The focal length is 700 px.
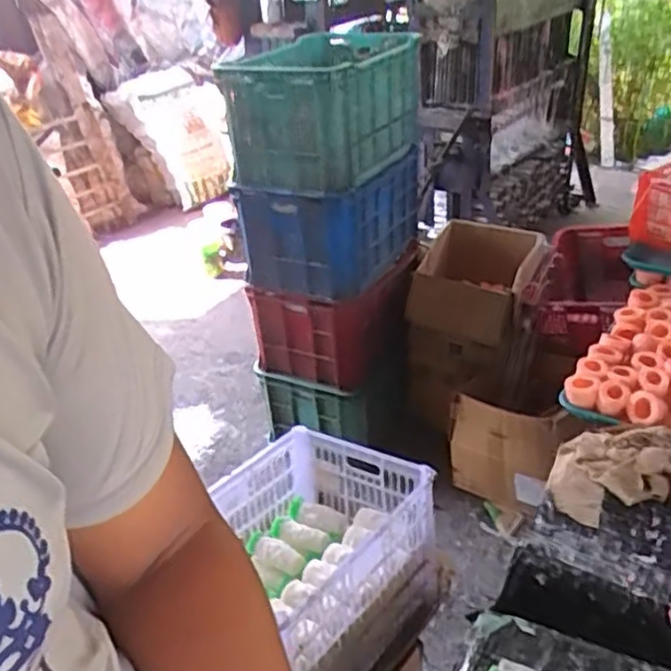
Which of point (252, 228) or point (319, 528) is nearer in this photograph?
point (319, 528)

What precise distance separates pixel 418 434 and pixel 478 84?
1211mm

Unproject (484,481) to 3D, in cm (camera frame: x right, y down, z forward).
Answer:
(37.6, 36.9, 176.7)

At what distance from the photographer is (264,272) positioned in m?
1.768

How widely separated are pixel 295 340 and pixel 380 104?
624 mm

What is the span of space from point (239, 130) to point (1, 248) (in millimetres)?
1469

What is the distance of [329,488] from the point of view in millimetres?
1241

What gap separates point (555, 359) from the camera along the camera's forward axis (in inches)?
71.22

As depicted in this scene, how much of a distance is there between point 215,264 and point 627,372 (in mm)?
2111

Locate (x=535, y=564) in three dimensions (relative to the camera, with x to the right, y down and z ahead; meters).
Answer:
(0.249, 0.284, 0.869)

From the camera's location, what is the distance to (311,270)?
1676 millimetres

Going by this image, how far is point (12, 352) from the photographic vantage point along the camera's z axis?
253 mm

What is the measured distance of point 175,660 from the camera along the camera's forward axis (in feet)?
1.214

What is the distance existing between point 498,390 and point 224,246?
1491 mm

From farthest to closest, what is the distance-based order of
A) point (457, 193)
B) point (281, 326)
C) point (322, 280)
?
point (457, 193)
point (281, 326)
point (322, 280)

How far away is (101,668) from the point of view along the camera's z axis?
0.338m

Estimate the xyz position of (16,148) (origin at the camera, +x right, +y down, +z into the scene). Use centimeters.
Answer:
(-12.2, -7.2, 26.8)

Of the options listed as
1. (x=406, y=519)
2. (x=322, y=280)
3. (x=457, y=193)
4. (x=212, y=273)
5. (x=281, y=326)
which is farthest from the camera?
(x=212, y=273)

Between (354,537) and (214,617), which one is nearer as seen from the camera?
(214,617)

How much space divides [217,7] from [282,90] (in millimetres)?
1396

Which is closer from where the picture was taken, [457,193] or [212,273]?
[457,193]

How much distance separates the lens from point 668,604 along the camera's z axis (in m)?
0.795

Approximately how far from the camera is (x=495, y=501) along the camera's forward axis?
176.4cm
